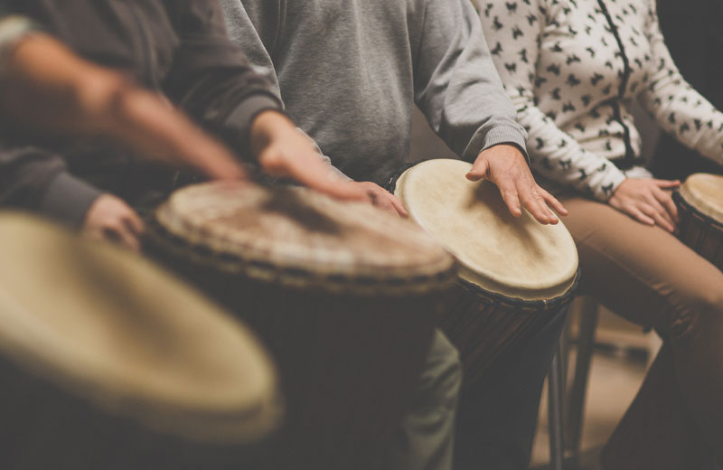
The straight-line distance between the sweatshirt cuff located at (x=497, y=140) and the chair leg located at (x=581, y=377) is 0.64 metres.
In real life, the sweatshirt cuff located at (x=497, y=140) is about 0.09 metres long.
A ruler laid along the drum head located at (x=303, y=239) would read about 0.28 metres.
